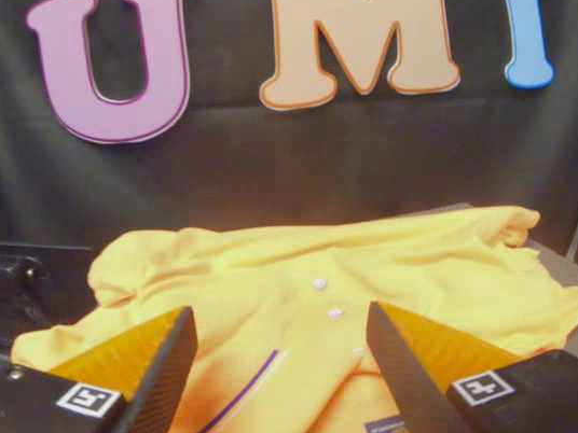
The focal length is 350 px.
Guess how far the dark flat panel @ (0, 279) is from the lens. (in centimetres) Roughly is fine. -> 30 centimetres, roughly.
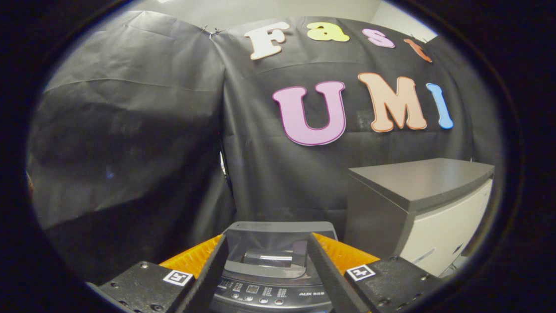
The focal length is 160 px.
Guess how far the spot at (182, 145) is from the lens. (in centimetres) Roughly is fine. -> 46 centimetres, roughly.
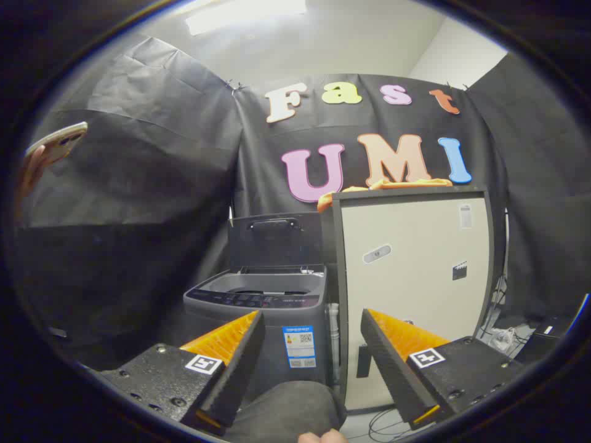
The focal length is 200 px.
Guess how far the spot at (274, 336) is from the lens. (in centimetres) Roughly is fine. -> 36 centimetres, roughly.
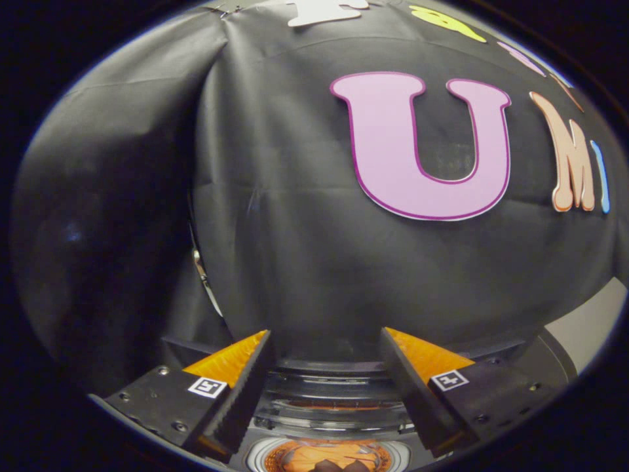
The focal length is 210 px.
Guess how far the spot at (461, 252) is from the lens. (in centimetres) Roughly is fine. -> 29 centimetres, roughly.
